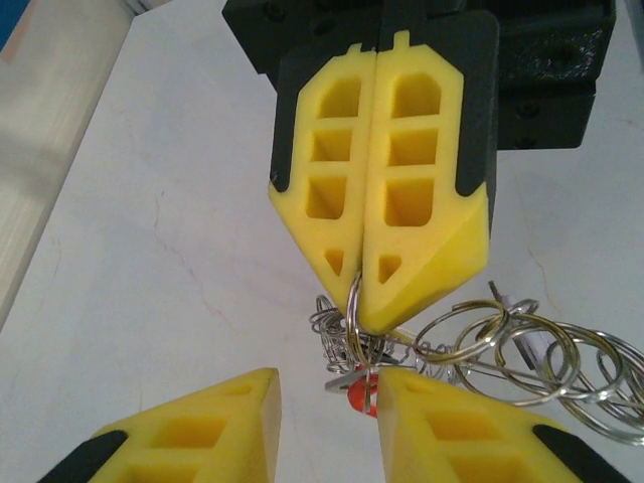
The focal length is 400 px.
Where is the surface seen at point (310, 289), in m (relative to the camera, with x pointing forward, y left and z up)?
(0.339, 0.010, -0.041)

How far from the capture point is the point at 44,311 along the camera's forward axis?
1.598ft

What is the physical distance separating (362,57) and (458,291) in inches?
8.92

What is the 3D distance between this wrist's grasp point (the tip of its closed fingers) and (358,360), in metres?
0.010

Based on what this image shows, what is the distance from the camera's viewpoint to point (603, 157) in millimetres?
279

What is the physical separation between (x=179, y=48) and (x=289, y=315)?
488 mm

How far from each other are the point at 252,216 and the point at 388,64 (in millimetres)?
324

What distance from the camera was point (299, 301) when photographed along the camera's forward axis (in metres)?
0.339

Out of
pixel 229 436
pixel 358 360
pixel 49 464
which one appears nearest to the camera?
pixel 229 436

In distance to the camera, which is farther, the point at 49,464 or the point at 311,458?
the point at 49,464

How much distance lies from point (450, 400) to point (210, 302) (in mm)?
336

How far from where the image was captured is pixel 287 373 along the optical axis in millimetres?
317

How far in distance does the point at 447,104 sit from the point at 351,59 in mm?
27

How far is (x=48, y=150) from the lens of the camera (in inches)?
24.02

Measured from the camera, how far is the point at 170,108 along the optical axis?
54.9 centimetres

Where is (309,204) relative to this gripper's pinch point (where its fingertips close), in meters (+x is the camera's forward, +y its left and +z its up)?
(0.001, 0.005, 0.043)

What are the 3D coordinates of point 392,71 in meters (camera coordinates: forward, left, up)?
(0.088, -0.016, 0.038)

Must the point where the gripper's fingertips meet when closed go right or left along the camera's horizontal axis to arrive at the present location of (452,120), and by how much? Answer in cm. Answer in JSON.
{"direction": "right", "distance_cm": 2.5}

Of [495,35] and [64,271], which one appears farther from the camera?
[64,271]

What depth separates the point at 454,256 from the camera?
8.4 centimetres

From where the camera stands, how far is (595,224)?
265 mm

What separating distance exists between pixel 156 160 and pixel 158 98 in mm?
123

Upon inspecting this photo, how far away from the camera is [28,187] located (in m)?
0.581

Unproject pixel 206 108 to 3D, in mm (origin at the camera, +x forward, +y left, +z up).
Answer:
(511, 150, 172)

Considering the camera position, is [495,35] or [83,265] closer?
[495,35]

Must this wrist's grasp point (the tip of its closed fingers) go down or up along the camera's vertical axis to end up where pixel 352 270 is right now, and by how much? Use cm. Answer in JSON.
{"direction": "up", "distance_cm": 2.8}

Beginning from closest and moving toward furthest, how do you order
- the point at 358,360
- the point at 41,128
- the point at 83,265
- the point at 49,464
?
the point at 358,360 → the point at 49,464 → the point at 83,265 → the point at 41,128
